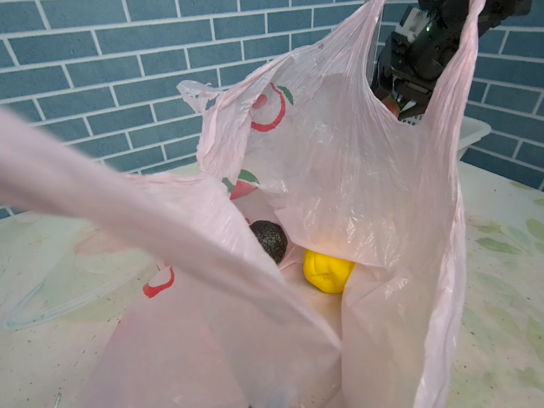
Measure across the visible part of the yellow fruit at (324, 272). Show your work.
Actual span ≈ 5.1 cm
Endpoints: (303, 267), (347, 279)
Span in the image = √((347 - 303)² + (279 - 267)²) = 46 px
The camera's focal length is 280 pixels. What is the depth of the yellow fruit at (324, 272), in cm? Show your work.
Depth = focal length × actual span / span in the image = 280 × 5.1 / 46 = 31.0 cm
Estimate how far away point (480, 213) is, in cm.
46.2
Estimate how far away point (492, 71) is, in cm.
57.1
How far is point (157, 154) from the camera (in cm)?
65.4
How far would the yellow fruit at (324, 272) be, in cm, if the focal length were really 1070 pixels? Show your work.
Depth = focal length × actual span / span in the image = 1070 × 5.1 / 46 = 118.6 cm
